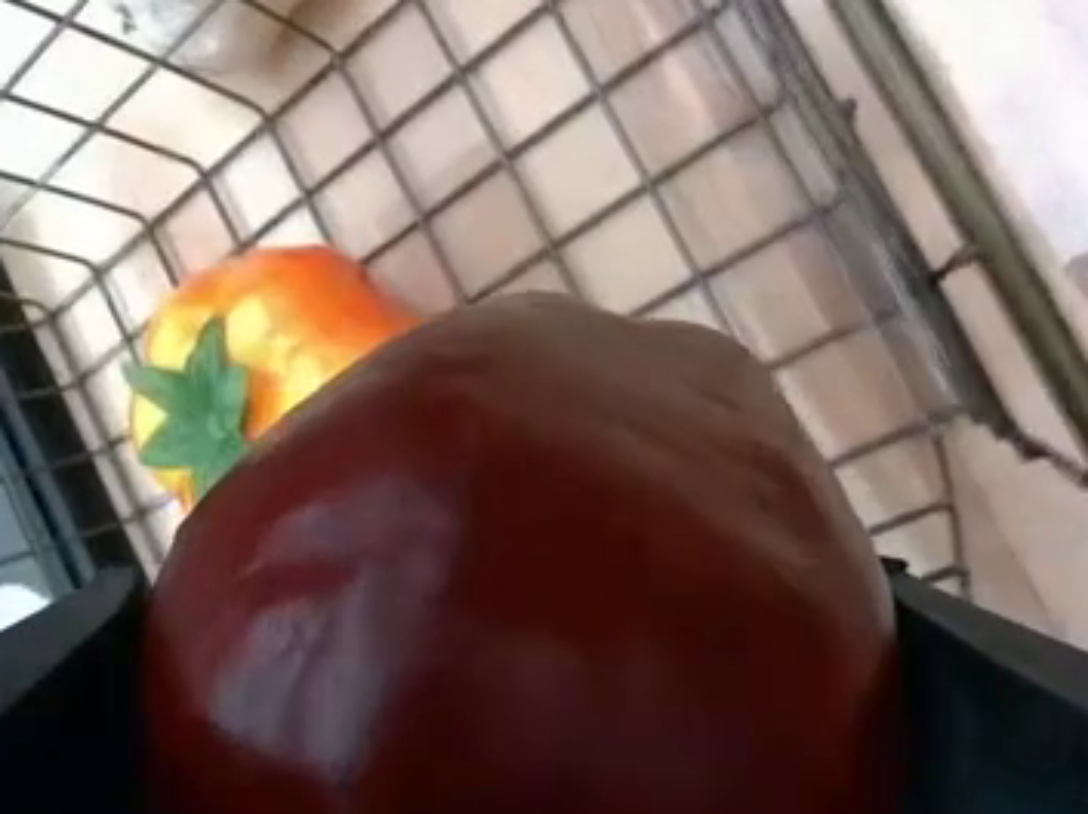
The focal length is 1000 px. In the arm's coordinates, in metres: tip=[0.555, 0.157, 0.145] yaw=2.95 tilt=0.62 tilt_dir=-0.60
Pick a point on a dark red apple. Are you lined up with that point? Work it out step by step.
Dark red apple: pixel (516, 630)
Going straight down, the gripper lands at: (504, 611)
Error right in the image: about 0.018 m
Error up in the image: about 0.009 m
Image right, in the arm's axes = (cos(yaw), sin(yaw)) = (cos(2.95), sin(2.95)) = (-0.982, 0.190)
Image up, in the arm's axes = (-sin(yaw), cos(yaw)) = (-0.190, -0.982)
Move = error right * image right + error up * image up = 0.018 * (-0.982, 0.190) + 0.009 * (-0.190, -0.982) = (-0.019, -0.005) m
Goal = tip + move = (0.555, 0.157) + (-0.019, -0.005) = (0.536, 0.152) m
Distance to move = sqrt((-0.019)^2 + (-0.005)^2) = 0.01965 m
Lined up (within 0.02 m)? 0.01965 < 0.02, so yes
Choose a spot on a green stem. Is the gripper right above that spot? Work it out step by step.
Green stem: pixel (198, 408)
Going straight down, the gripper lands at: (504, 611)
Error right in the image: about -0.117 m
Error up in the image: about 0.012 m
Image right, in the arm's axes = (cos(yaw), sin(yaw)) = (cos(2.95), sin(2.95)) = (-0.982, 0.190)
Image up, in the arm's axes = (-sin(yaw), cos(yaw)) = (-0.190, -0.982)
Move = error right * image right + error up * image up = -0.117 * (-0.982, 0.190) + 0.012 * (-0.190, -0.982) = (0.113, -0.034) m
Goal = tip + move = (0.555, 0.157) + (0.113, -0.034) = (0.668, 0.123) m
Distance to move = sqrt(0.113^2 + (-0.034)^2) = 0.118 m
Lined up (within 0.02 m)? 0.118 >= 0.02, so no
